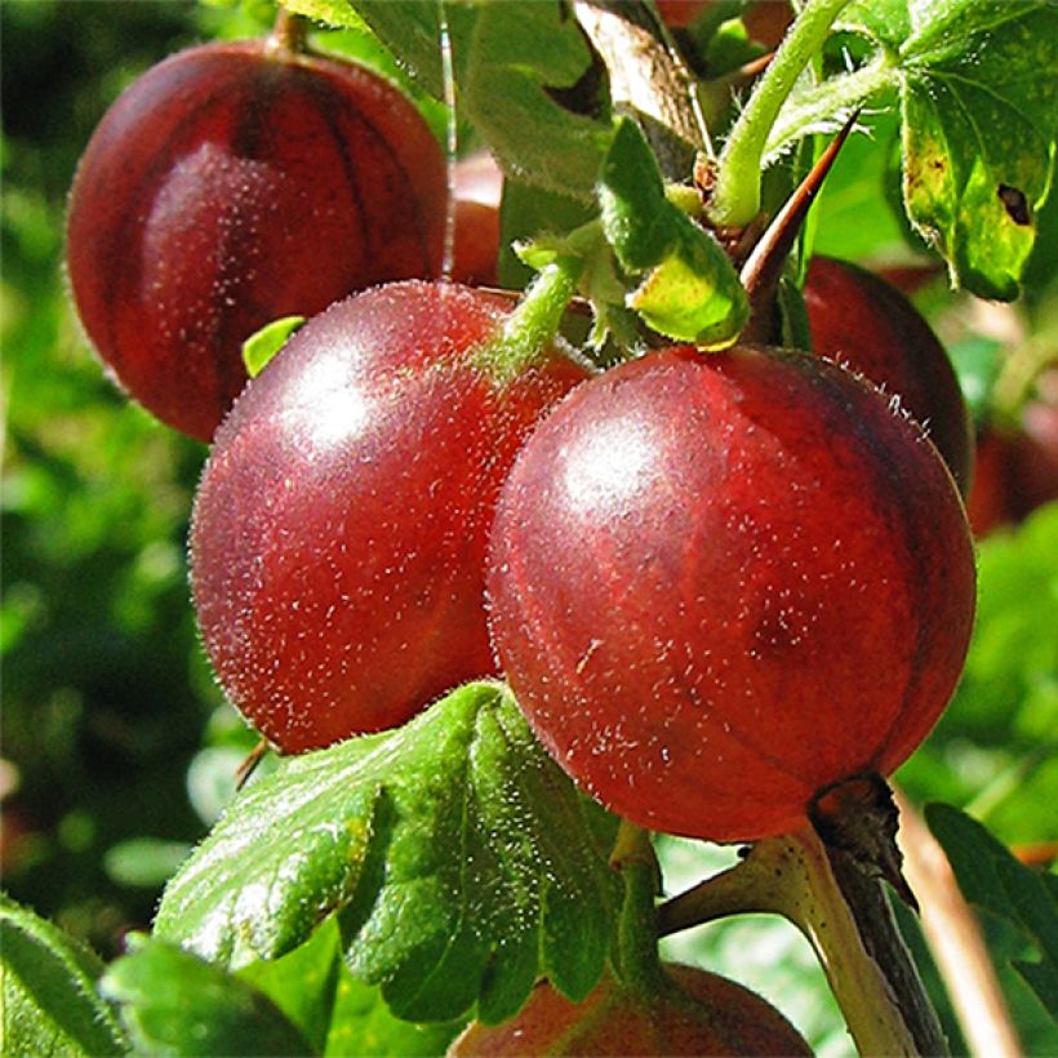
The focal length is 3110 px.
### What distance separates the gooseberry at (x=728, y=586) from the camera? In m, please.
0.111 m

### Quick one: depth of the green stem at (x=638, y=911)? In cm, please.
12.9 cm

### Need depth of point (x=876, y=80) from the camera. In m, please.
0.124 m

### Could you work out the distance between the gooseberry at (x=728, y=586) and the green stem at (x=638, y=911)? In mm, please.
23 mm

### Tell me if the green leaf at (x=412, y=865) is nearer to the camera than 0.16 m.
yes

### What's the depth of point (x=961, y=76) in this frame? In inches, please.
4.9 in

